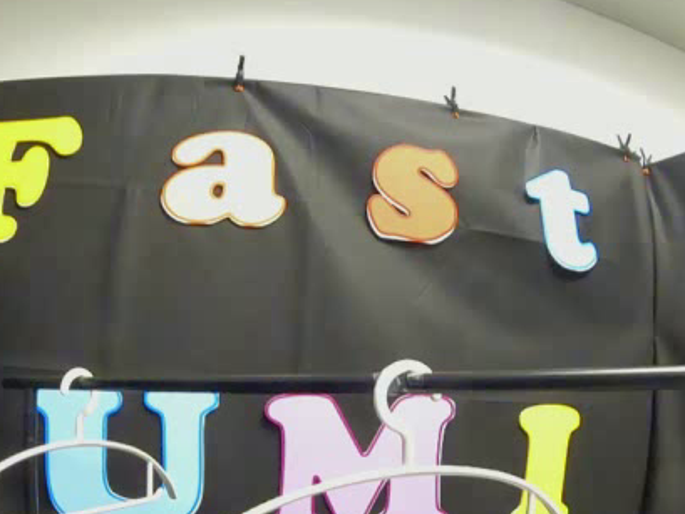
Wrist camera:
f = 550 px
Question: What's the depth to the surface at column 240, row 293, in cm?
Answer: 96.4 centimeters.

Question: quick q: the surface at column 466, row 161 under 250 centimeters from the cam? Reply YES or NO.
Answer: YES.

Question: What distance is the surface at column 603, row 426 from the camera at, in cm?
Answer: 103.0 centimeters.

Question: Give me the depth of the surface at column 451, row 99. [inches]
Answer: 50.2 inches.

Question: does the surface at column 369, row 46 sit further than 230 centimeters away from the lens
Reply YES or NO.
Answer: NO.

